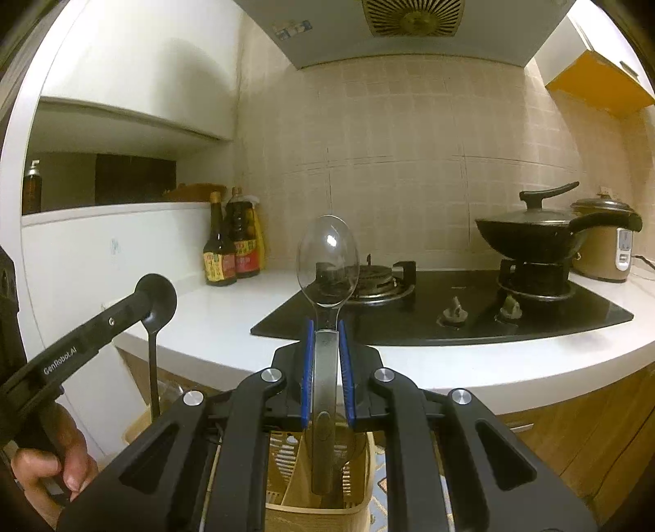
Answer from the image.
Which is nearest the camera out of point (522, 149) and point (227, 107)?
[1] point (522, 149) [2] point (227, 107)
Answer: 1
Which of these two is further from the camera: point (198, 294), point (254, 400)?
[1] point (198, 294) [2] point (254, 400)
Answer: 1
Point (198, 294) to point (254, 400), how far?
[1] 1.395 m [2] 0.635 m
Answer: 2
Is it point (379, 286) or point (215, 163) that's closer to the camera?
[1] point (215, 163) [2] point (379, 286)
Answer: 2
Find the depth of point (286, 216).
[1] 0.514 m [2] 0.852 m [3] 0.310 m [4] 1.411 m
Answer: 2
